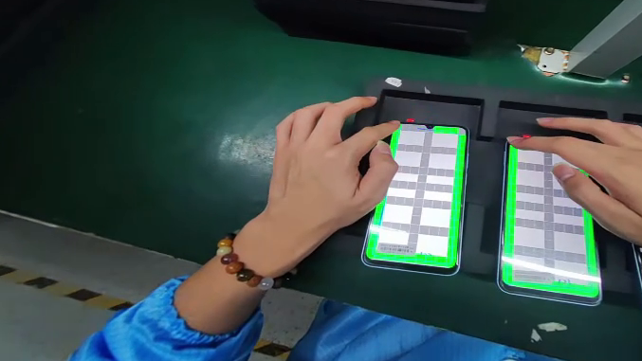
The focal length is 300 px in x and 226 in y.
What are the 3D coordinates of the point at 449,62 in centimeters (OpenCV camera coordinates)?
(13.3, -16.7, 27.4)

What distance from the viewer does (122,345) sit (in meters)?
0.285

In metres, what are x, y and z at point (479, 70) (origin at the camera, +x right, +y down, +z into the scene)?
(0.161, -0.152, 0.261)

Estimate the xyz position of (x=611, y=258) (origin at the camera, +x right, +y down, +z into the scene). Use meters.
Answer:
(0.229, 0.089, 0.201)

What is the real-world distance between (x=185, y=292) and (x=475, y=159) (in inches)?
10.77

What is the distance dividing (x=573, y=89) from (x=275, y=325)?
1302 mm

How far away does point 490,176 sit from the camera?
24.3 cm

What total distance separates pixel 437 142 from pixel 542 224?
12.9 centimetres

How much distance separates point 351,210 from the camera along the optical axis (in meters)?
0.234

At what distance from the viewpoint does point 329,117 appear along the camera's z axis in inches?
9.26

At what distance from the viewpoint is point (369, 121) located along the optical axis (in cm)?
27.8

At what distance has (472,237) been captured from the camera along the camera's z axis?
0.240 metres

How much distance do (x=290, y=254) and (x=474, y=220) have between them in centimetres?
15.1

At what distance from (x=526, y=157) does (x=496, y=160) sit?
1.09 inches

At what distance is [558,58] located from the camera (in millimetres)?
244

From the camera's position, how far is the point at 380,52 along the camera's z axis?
298 millimetres

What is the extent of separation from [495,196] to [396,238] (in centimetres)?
9.7

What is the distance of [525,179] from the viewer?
0.752 feet

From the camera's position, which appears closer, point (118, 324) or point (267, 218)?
point (267, 218)
